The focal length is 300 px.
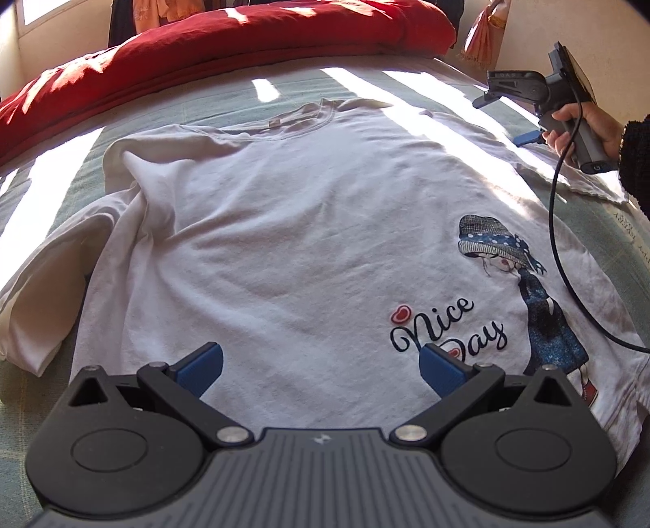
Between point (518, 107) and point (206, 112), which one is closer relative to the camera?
point (206, 112)

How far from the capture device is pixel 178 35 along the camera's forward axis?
0.461 meters

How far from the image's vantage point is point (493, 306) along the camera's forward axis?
18.3cm

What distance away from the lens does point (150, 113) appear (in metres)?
0.408

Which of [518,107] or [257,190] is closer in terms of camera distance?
[257,190]

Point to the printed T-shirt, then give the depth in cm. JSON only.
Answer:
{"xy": [284, 244], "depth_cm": 20.9}

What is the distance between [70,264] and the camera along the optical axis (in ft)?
0.519

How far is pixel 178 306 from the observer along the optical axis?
17.5 cm

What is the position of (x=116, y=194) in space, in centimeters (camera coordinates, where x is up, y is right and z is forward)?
(6.9, -17.8, 21.2)

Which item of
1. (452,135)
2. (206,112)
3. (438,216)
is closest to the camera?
(438,216)

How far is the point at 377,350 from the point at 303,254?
0.268 feet

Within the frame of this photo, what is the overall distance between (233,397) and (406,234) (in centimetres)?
16.2

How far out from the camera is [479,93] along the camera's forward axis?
539 mm

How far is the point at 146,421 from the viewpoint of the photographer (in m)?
0.058

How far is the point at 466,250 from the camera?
212 mm

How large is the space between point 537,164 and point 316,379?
0.409 m

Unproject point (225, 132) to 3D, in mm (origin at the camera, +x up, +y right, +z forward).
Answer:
(172, -117, 325)

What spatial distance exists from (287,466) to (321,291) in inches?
5.55
